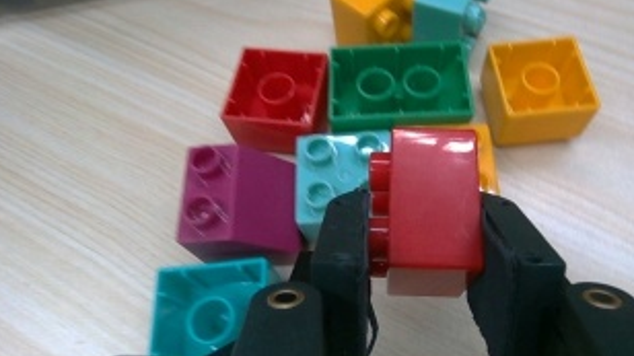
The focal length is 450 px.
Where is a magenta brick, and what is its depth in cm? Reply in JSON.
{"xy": [237, 221], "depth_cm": 12.8}
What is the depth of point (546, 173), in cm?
16.4
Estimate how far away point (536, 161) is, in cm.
16.6
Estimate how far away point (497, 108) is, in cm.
15.8
